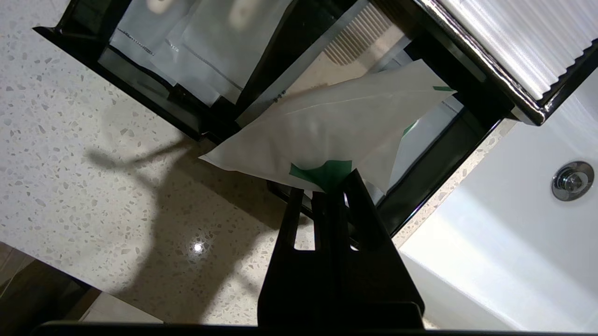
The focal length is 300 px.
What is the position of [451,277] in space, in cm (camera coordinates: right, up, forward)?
(20.9, -14.6, 41.7)

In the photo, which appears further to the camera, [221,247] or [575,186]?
[575,186]

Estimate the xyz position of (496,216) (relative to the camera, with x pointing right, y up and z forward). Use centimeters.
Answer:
(27.5, -6.2, 42.0)

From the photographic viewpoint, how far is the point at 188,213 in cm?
22.5

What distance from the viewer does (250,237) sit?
0.23 metres

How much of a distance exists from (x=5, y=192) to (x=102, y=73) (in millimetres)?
148

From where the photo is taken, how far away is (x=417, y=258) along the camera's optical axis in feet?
1.31

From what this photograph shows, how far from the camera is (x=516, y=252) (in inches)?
17.20

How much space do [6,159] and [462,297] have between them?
1.700 feet

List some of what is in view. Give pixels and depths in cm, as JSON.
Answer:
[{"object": "black divider", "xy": [271, 70], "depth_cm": 18.2}]

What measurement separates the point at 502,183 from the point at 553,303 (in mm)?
221

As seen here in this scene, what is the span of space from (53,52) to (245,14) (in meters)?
0.13

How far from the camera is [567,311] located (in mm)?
458

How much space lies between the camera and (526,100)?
146 millimetres

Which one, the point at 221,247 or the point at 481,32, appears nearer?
the point at 481,32

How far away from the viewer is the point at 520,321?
0.45m

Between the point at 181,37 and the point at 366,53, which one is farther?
the point at 366,53

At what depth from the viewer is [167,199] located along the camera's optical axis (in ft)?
0.72
